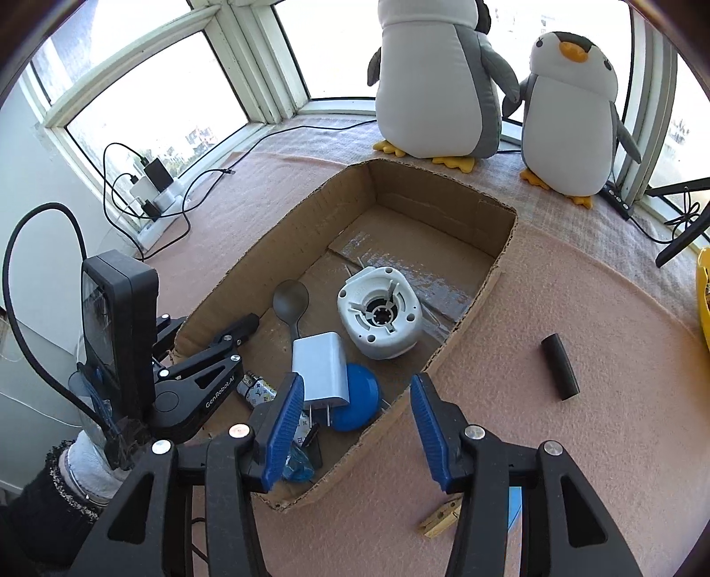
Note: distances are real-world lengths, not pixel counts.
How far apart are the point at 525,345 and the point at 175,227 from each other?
1.796 ft

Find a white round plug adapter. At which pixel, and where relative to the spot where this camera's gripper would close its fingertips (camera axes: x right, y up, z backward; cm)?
[379, 314], offset (1.4, 3.2, -5.7)

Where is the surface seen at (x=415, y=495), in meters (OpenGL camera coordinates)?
(0.041, -0.132, -0.157)

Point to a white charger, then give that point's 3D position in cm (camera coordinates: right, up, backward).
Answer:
(318, 368), at (-2.4, -3.9, -17.3)

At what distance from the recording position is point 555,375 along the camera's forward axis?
0.545ft

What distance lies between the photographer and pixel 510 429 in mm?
162

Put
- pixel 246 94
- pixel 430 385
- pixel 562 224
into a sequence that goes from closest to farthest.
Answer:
pixel 430 385 < pixel 562 224 < pixel 246 94

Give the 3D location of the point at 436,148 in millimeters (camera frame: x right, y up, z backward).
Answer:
(104, 206, -300)

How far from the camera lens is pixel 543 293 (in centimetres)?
20.3

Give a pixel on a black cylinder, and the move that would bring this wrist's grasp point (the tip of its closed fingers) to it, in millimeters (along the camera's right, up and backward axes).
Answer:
(560, 373), offset (152, -13, -31)

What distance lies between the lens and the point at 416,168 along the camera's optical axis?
0.714ft

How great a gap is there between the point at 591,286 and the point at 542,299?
0.07 m

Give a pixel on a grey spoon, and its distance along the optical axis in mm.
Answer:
(290, 301), 242 mm

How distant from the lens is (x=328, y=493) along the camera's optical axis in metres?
0.17

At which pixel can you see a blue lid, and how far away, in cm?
[359, 400], 17.6 cm

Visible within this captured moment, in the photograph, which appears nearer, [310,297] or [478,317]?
[478,317]

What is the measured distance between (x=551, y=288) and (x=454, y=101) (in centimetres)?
23.3

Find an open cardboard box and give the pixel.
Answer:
[483, 284]

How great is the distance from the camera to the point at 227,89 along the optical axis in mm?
437

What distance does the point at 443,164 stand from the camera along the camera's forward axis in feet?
1.04

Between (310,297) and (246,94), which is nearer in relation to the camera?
(310,297)

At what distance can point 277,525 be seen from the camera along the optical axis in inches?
6.36

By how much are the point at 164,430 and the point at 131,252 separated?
457mm
